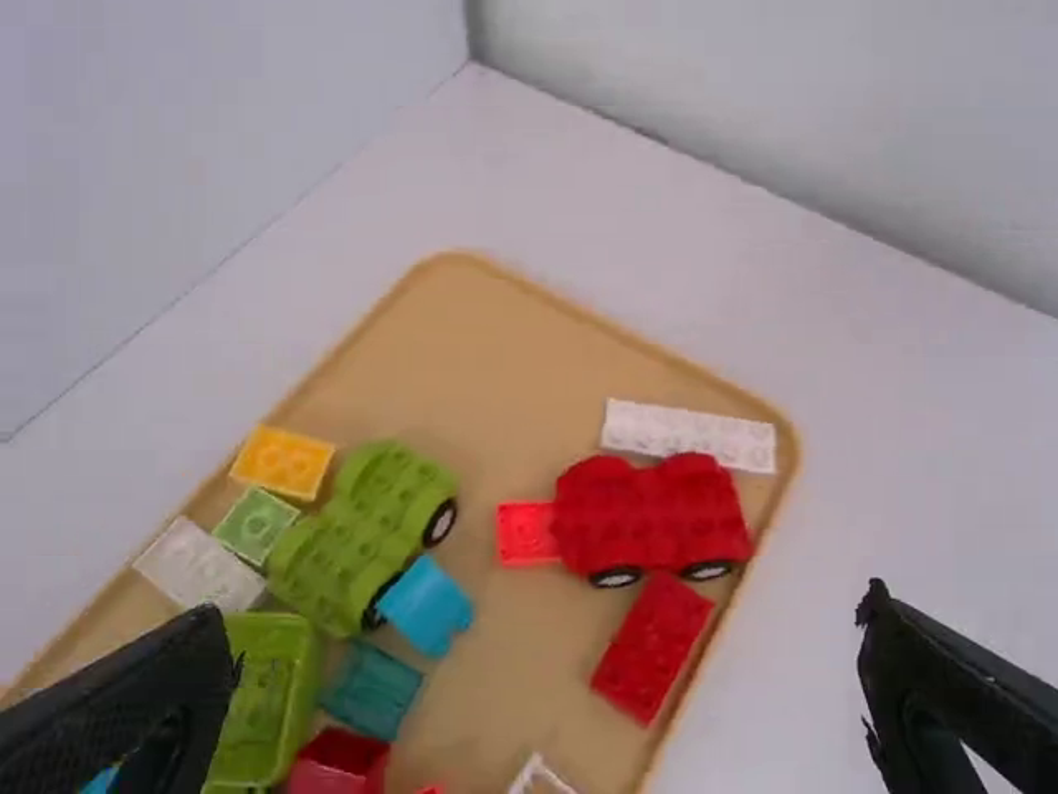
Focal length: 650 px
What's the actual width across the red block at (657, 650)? Around 33 millimeters.
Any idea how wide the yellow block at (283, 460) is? Around 32 millimeters.
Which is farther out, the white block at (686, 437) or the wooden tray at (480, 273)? The wooden tray.
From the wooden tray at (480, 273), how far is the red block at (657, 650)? Around 257 millimeters.
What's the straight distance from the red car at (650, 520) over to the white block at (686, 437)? Around 65 millimeters.
